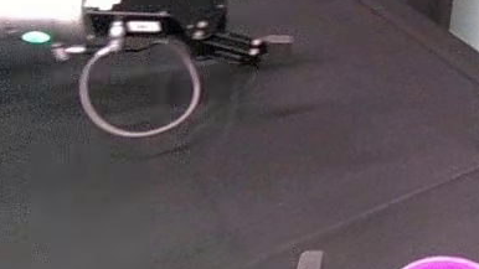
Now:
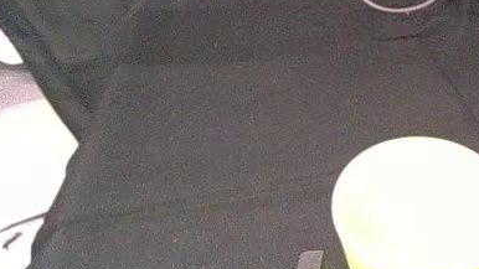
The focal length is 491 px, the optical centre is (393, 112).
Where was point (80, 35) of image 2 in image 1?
out of view
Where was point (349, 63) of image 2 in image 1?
[102, 192]
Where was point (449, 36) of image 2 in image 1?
[212, 144]
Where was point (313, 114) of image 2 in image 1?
[53, 260]
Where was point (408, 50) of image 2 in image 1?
[168, 166]
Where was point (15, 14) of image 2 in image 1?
out of view
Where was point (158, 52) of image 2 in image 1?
out of view
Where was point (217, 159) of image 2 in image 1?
out of view
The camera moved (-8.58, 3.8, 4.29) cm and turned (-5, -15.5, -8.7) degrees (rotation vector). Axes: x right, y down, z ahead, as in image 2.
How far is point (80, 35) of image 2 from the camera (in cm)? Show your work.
Match in image 1: out of view, so can't triangulate
Depth ≈ 93.0 cm
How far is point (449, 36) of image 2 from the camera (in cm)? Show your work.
Match in image 1: (212, 144)
Lens distortion: small
Corrected for the turn = (212, 144) rotated by (5, 15.5, 8.7) degrees = (353, 84)
Parallax in x = 353 − 449 = -96 px
Pixels from centre = 353 − 393 = -40 px
Depth = (focal length × move right − pixels from centre × move ahead) ÷ parallax = (491 × (-8.58) − (-40) × 4.29) ÷ (-96) = (-4212.78 − (-171.6)) ÷ (-96) = -4041.18 ÷ (-96) = 42.1 cm
